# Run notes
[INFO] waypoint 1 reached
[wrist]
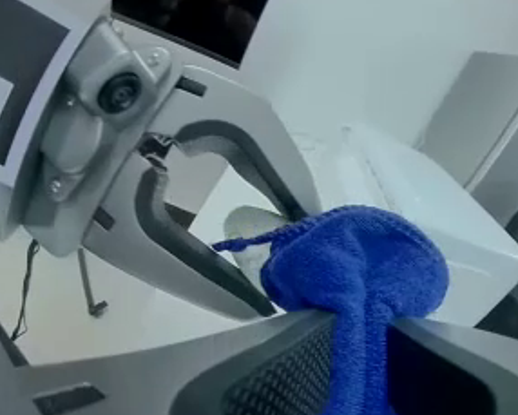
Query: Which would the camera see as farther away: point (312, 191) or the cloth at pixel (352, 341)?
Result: point (312, 191)
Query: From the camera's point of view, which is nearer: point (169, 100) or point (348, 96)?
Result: point (169, 100)
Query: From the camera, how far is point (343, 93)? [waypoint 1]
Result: about 1.077 meters
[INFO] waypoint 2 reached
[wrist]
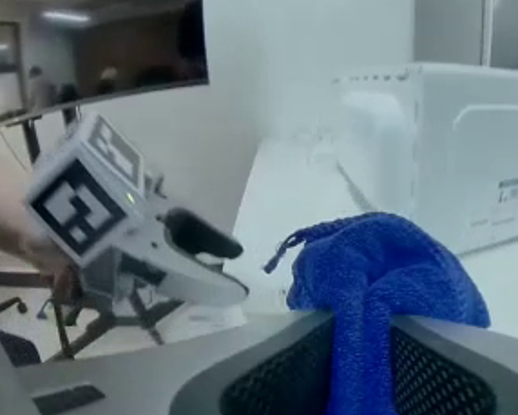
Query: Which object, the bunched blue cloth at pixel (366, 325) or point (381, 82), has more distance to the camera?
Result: point (381, 82)
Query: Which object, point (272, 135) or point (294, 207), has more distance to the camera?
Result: point (272, 135)
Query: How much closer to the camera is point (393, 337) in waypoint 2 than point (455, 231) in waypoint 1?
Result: 0.192 meters
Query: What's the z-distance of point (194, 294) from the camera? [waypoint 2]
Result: about 0.242 meters
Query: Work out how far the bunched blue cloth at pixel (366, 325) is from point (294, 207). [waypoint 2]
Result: about 0.469 meters
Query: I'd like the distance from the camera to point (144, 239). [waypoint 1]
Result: about 0.124 meters
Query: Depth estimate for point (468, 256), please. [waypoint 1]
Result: about 0.289 meters
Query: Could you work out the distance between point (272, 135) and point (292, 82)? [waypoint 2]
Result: about 0.244 meters
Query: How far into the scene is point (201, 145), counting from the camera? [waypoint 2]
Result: about 1.254 meters
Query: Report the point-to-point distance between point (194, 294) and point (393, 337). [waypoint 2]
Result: about 0.185 meters
